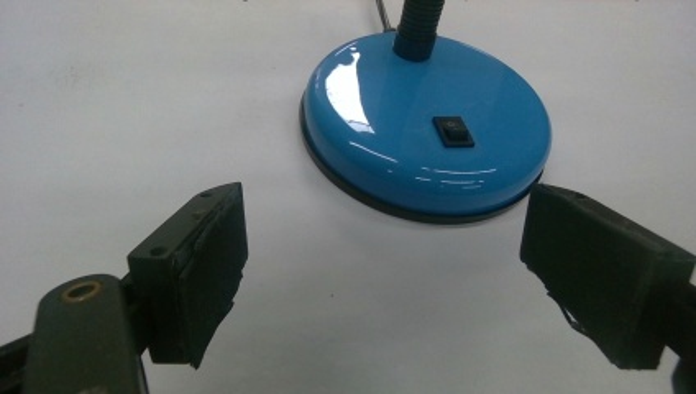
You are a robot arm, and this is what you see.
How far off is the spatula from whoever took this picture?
no spatula visible
Measure point column 463, row 358 to the small black switch at column 455, row 132, straight line.
10.1 cm
Find the depth of point column 532, row 301.
15.1 cm
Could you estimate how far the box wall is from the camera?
can't see any box wall
